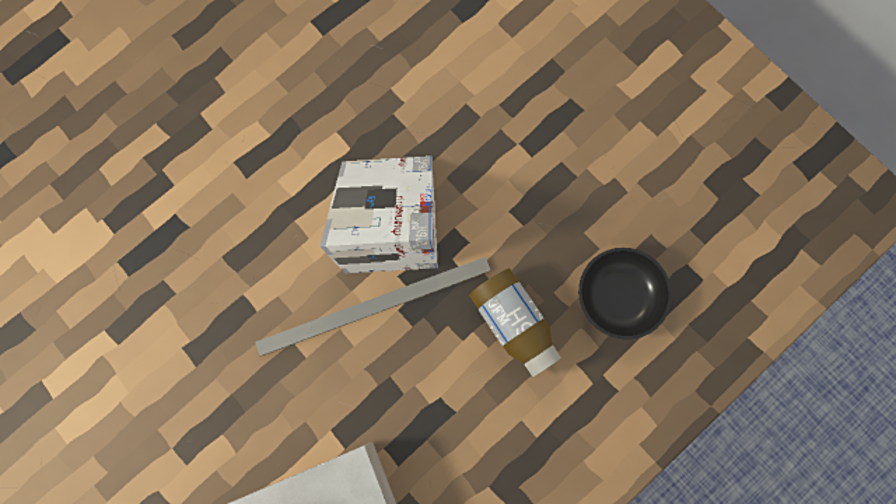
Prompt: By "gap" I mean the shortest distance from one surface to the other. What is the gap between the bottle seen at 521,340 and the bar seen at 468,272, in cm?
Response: 1.0 cm.

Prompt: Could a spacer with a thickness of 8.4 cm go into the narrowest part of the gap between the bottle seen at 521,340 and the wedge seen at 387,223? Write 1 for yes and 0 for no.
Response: 0

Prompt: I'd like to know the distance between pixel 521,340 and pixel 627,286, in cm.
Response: 12.0 cm.

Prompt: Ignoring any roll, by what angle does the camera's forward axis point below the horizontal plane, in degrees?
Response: 79°.

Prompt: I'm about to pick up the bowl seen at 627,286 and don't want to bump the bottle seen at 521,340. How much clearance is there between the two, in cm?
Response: 3.3 cm.

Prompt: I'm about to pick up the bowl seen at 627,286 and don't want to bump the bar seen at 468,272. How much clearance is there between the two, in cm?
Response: 8.1 cm.

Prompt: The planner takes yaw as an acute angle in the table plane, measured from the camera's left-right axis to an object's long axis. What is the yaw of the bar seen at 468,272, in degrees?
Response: 20°.

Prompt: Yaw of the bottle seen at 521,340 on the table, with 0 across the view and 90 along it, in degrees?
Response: 57°.

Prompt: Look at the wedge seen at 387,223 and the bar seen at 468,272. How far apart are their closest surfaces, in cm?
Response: 0.6 cm.

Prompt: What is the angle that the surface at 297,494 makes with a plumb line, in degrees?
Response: 90°.

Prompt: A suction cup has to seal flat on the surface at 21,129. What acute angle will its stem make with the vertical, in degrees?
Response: 0°.

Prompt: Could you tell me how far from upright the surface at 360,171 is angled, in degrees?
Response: 41°.

